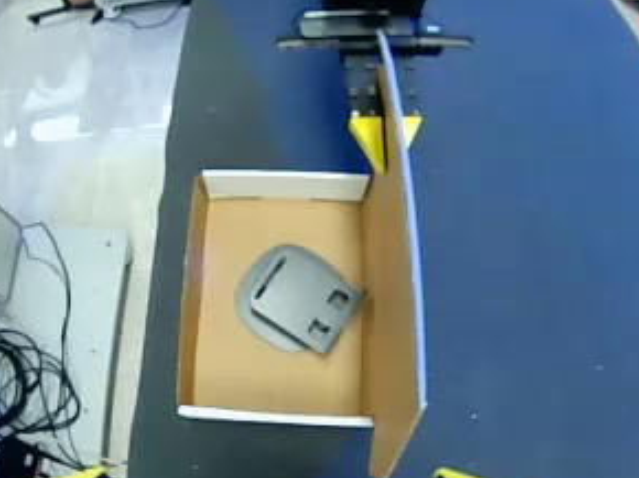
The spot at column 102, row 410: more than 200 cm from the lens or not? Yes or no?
no
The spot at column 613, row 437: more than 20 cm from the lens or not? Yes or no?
yes
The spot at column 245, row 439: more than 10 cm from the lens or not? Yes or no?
yes
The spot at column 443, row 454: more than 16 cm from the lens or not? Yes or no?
yes
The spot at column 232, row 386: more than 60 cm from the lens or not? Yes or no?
no
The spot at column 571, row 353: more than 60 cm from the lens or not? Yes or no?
no
